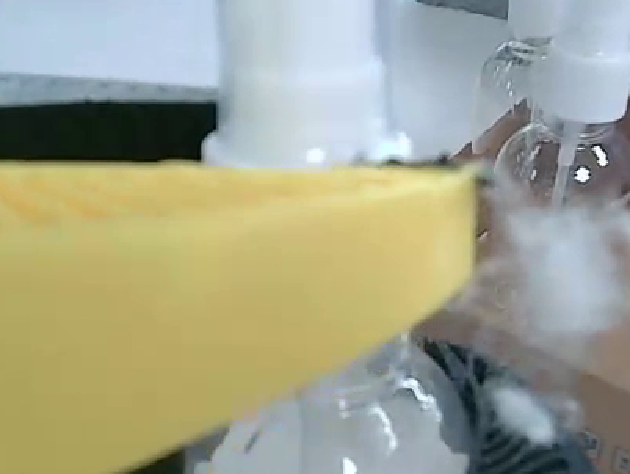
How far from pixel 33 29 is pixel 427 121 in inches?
14.00

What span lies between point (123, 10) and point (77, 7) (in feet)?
0.152

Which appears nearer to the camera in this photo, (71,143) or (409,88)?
(71,143)

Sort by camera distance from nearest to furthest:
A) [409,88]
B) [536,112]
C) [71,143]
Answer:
[71,143], [536,112], [409,88]

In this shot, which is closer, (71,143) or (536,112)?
(71,143)

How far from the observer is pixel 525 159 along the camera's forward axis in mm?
191

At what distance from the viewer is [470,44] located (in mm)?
490

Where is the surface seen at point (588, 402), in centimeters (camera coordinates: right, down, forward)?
(7.1, 4.3, 18.2)

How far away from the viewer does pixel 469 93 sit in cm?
43.5

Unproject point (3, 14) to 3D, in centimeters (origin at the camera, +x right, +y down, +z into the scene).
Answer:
(-26.5, -18.9, 62.0)

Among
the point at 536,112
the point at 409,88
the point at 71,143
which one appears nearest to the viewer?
the point at 71,143

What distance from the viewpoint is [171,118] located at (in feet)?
0.284

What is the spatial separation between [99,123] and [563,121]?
0.124 metres

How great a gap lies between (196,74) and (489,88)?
299mm

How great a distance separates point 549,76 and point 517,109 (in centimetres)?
6.5

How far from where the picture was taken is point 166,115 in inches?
3.39

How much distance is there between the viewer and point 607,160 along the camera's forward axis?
183 millimetres

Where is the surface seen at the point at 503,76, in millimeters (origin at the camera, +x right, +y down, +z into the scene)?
(62, -53, 229)

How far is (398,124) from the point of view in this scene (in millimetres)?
410

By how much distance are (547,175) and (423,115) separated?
0.239 m

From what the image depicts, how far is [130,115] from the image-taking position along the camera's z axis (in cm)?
8.6

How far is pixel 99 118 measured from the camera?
3.38 inches
